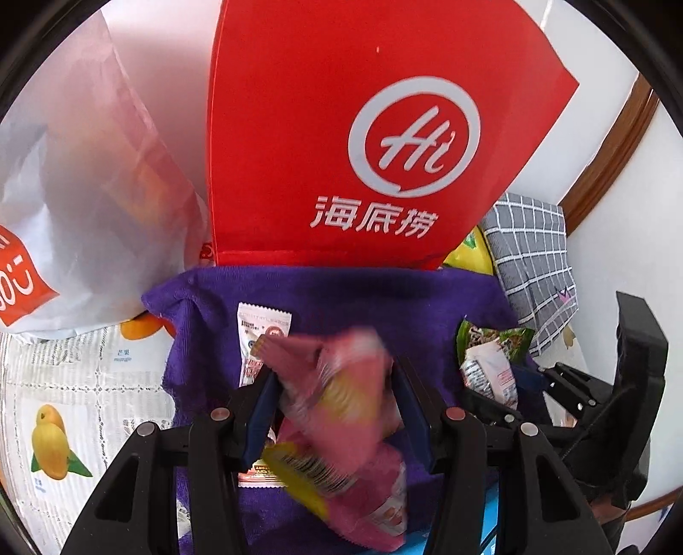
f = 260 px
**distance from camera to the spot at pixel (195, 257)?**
19.3 cm

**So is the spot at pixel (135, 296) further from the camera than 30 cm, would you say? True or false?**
false

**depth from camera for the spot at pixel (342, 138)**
11.7 cm

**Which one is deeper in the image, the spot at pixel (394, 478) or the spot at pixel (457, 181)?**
the spot at pixel (457, 181)

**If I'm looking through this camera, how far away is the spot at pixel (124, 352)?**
15.2 cm

